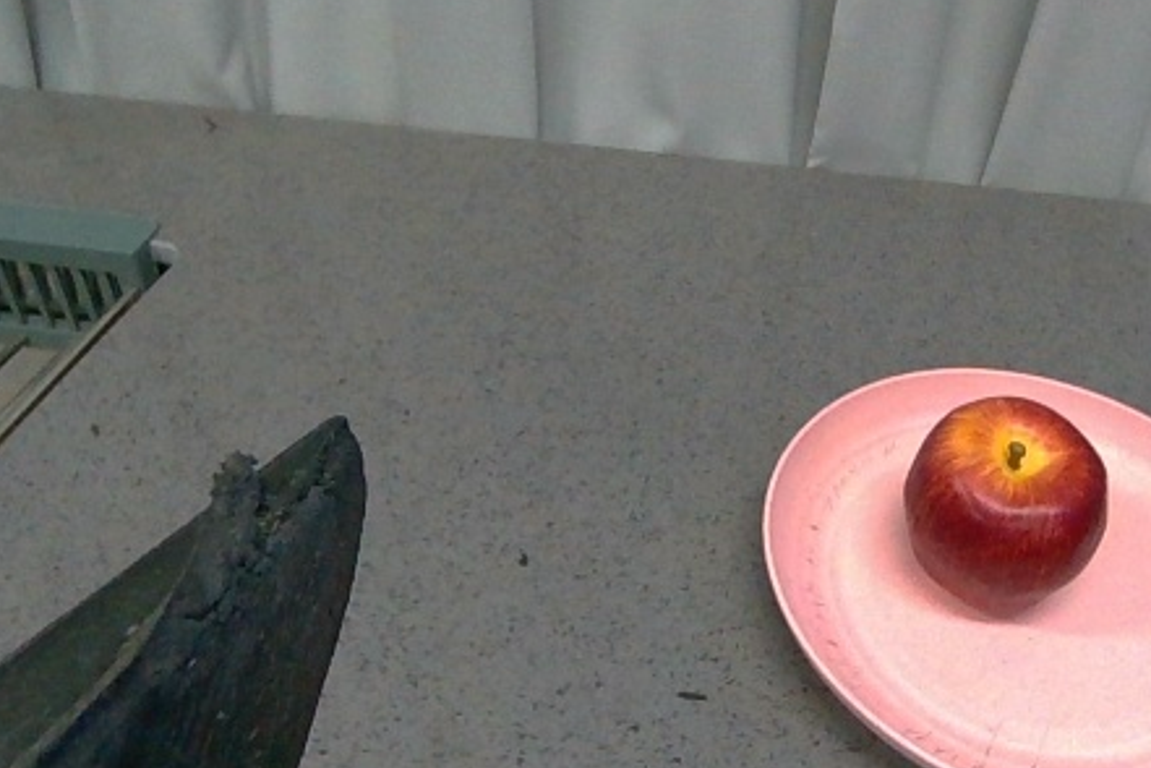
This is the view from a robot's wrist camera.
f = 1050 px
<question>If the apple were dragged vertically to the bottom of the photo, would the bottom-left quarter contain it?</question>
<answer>no</answer>
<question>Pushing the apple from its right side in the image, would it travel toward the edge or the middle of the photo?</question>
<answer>the middle</answer>
